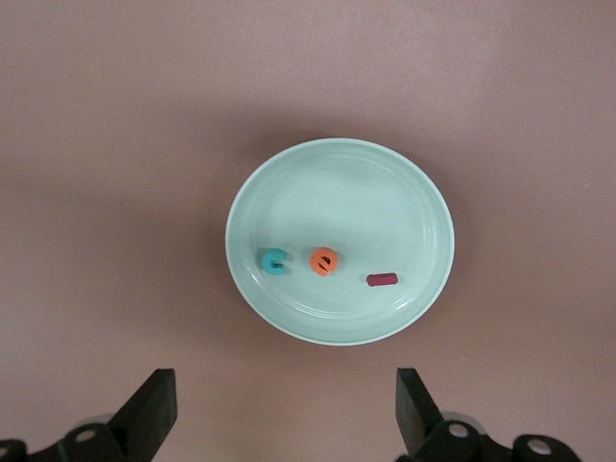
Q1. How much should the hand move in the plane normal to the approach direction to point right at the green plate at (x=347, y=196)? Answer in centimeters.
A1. right: 4.2 cm, then up: 8.1 cm

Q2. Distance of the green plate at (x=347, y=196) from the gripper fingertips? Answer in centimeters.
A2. about 19.3 cm

